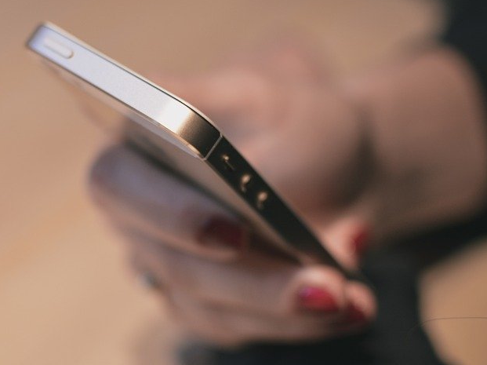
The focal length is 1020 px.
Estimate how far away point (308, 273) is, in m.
0.288
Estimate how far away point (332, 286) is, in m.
0.284
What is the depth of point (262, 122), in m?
0.337
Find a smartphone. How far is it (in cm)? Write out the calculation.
Position in the image: (177, 143)
Edge pixels: (36, 30), (363, 279)
Size in pixels = sqrt((363 - 36)^2 + (279 - 30)^2) = 411 px
Actual size ≈ 9.5 cm
Depth = focal length * actual size / size in pixels = 1020 * 9.5 / 411 = 23.6 cm
